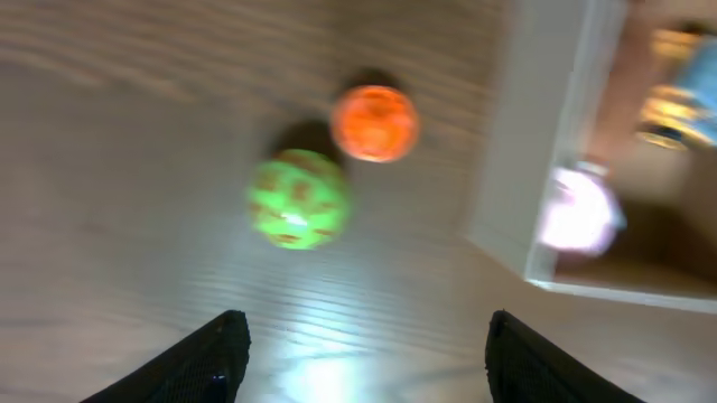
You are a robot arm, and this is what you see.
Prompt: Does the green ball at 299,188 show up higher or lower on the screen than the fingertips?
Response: higher

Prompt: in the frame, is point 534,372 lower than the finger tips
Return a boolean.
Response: true

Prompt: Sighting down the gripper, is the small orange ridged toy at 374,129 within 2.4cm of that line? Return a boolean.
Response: true

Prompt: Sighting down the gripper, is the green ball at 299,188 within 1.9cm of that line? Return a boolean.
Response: false

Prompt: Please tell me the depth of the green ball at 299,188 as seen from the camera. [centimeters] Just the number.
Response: 21.7

